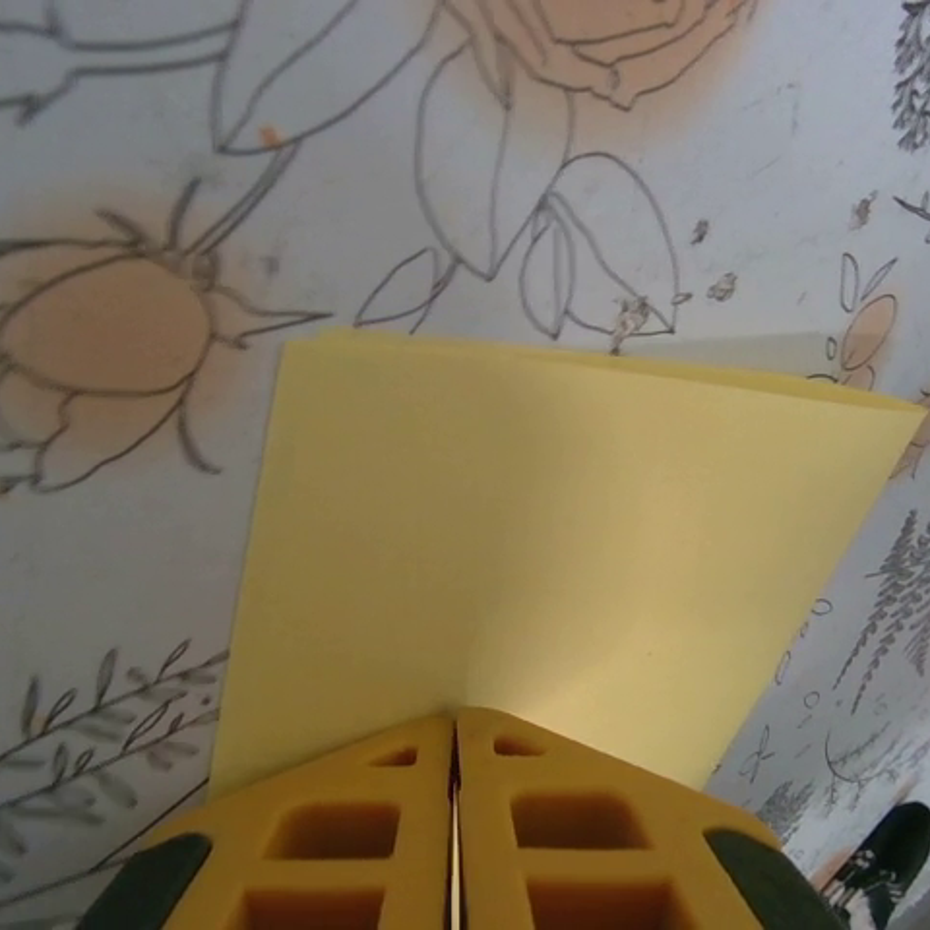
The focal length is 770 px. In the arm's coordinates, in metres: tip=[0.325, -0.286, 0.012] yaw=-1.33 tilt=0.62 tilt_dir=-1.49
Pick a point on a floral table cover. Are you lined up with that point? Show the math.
Floral table cover: pixel (61, 175)
Going straight down, the gripper lands at: (447, 741)
Offset right in the picture ≈ -0.027 m
Offset up in the picture ≈ 0.070 m
Picture right, in the arm's axes = (cos(yaw), sin(yaw)) = (cos(-1.33), sin(-1.33)) = (0.238, -0.971)
Picture up, in the arm's axes = (-sin(yaw), cos(yaw)) = (0.971, 0.238)
Move = offset right * picture right + offset up * picture up = -0.027 * (0.238, -0.971) + 0.070 * (0.971, 0.238) = (0.062, 0.043) m
Target = tip + move = (0.325, -0.286) + (0.062, 0.043) = (0.387, -0.243) m
Length of the move = sqrt(0.062^2 + 0.043^2) = 0.075 m
Lined up (within 0.02 m)? 0.075 >= 0.02, so no
